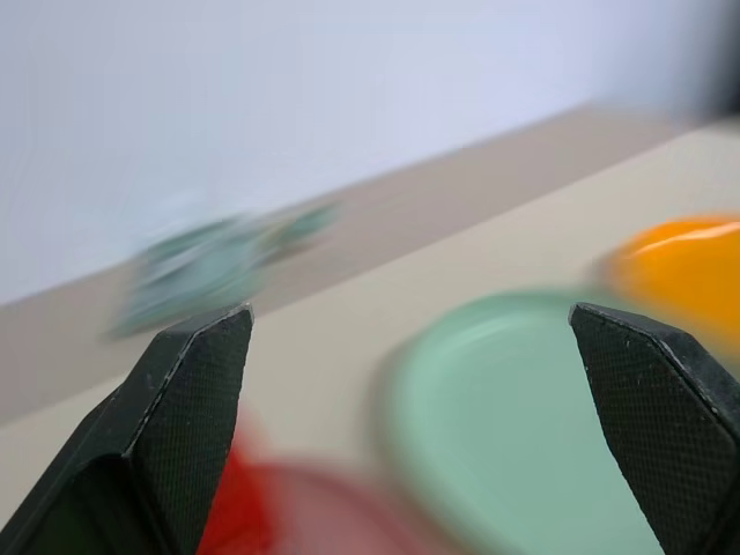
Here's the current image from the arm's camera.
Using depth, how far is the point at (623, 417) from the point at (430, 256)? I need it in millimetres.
378 mm
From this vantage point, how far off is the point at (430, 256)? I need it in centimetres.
45.6 cm
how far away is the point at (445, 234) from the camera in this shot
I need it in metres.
0.490 m
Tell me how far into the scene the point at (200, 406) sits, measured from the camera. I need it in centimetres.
7.4 cm
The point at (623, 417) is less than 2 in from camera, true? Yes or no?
no
